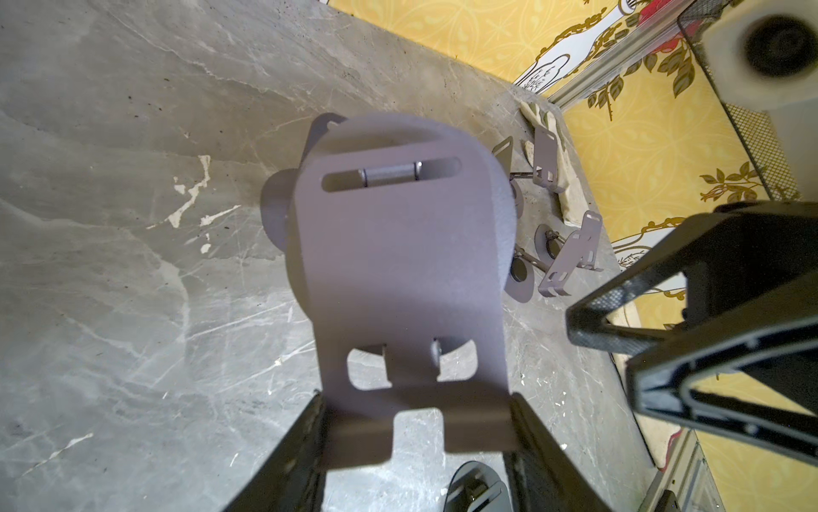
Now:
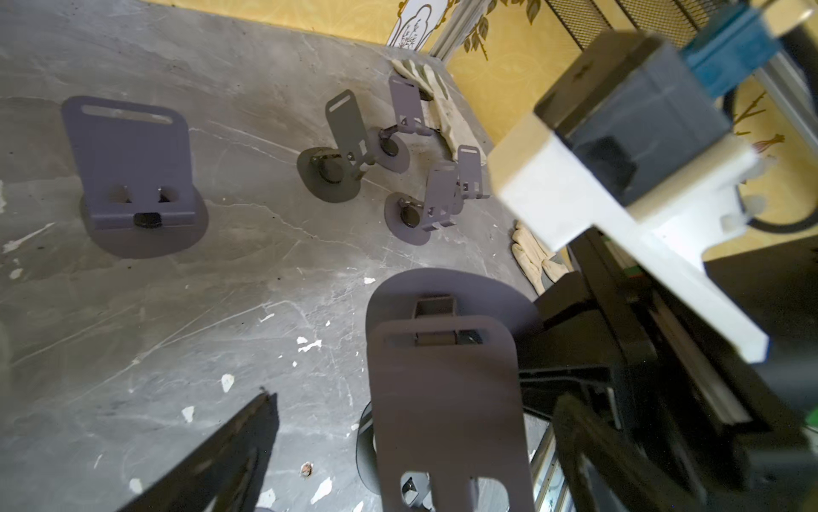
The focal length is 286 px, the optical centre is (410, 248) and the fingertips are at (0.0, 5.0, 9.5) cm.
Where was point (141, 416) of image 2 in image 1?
[273, 422]
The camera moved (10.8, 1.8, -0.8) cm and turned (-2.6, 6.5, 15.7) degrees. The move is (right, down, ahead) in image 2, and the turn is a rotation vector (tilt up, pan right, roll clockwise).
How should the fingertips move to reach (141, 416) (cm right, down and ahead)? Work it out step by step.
In image 1: (273, 422)
Lens distortion: small
Without the rotation = (273, 422) rotated by (2.6, -6.5, -15.7) degrees = (289, 449)
Disparity in x = 289 - 141 = 148 px
Pixels from centre = 289 - 410 = -121 px
Depth = (focal length · move right - pixels from centre · move ahead) / disparity = (286 · 10.8 - (-121) · (-0.8)) / 148 = (3088.8 - 96.8) / 148 = 2992 / 148 = 20.2 cm
Right of the camera ≈ -19.1 cm
Down from the camera ≈ 11.2 cm
From the fingertips = (right, down, depth) - fingertips = (-19.1, 11.2, 20.2) - (0.0, 5.0, 9.5) = (-19.1, 6.2, 10.7) cm
Is that point where the fingertips would close? no
